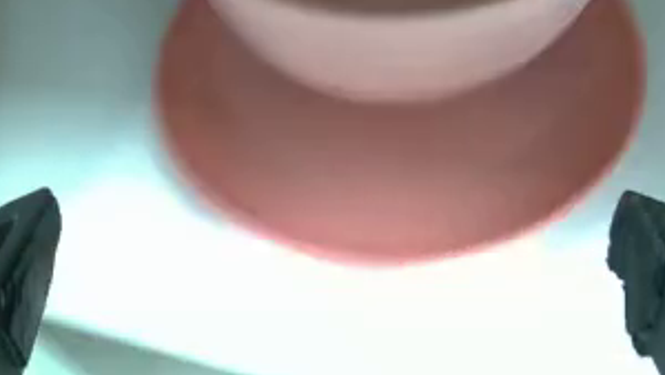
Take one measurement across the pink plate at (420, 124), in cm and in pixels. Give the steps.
Real size ≈ 14.8 cm
Edges: (163, 127), (635, 122)
Size in the image = √((635 − 163)² + (127 − 122)²) = 472 px
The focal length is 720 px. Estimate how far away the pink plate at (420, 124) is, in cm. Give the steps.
Distance = focal length × real size / size in the image = 720 × 14.8 / 472 = 22.6 cm
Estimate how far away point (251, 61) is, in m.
0.249
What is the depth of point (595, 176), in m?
0.208
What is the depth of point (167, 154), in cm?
25.6
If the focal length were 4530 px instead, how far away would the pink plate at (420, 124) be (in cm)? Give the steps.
Distance = focal length × real size / size in the image = 4530 × 14.8 / 472 = 142.0 cm
